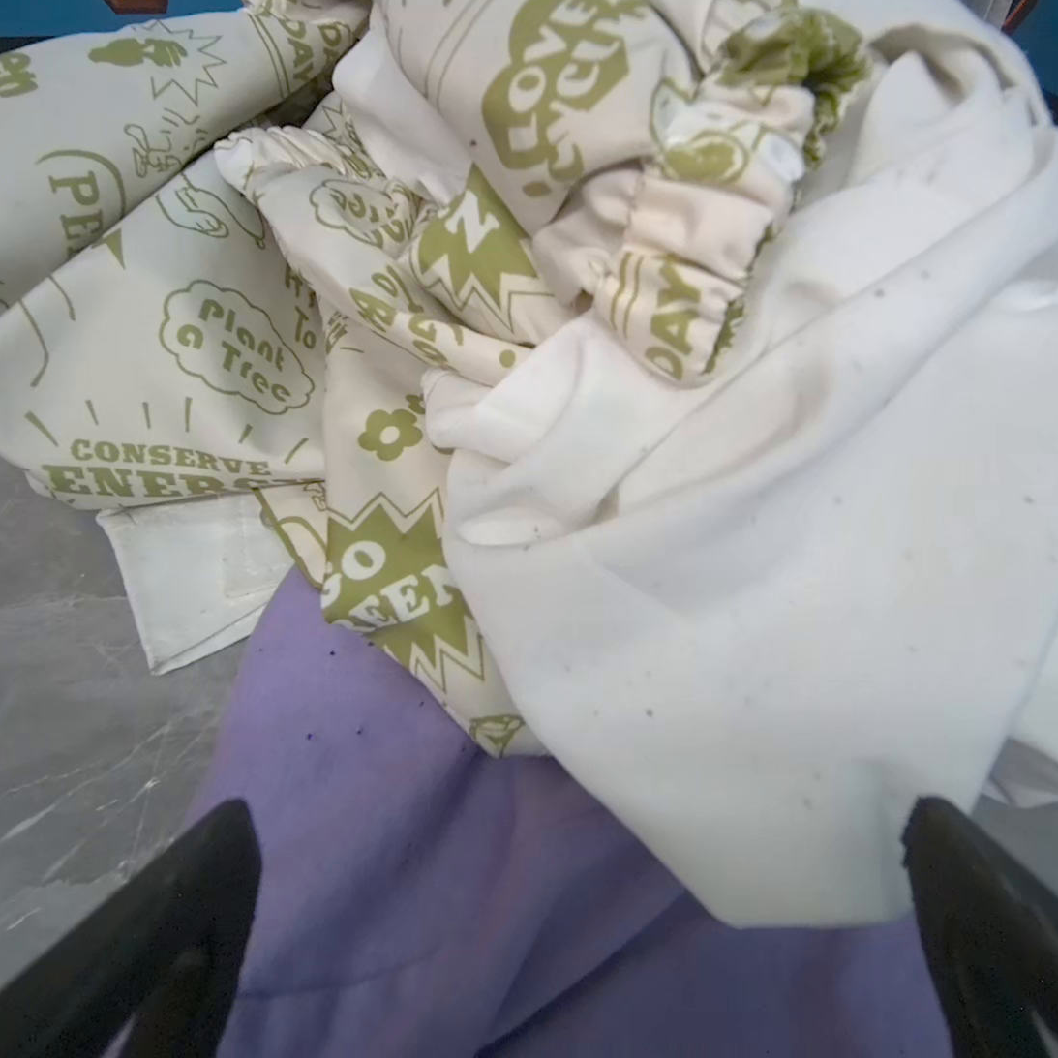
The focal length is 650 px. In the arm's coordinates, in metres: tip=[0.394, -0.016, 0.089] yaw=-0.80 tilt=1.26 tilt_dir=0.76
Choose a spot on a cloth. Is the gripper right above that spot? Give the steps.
Cloth: pixel (470, 919)
Where the gripper would land: (570, 937)
Offset right in the image ≈ -0.021 m
Offset up in the image ≈ 0.004 m
Image right, in the arm's axes = (cos(yaw), sin(yaw)) = (cos(-0.80), sin(-0.80)) = (0.697, -0.717)
Image up, in the arm's axes = (-sin(yaw), cos(yaw)) = (0.717, 0.697)
Move = offset right * image right + offset up * image up = -0.021 * (0.697, -0.717) + 0.004 * (0.717, 0.697) = (-0.012, 0.018) m
Target = tip + move = (0.394, -0.016) + (-0.012, 0.018) = (0.382, 0.002) m
Distance to move = sqrt((-0.012)^2 + 0.018^2) = 0.022 m
Lined up (within 0.02 m)? 0.022 >= 0.02, so no
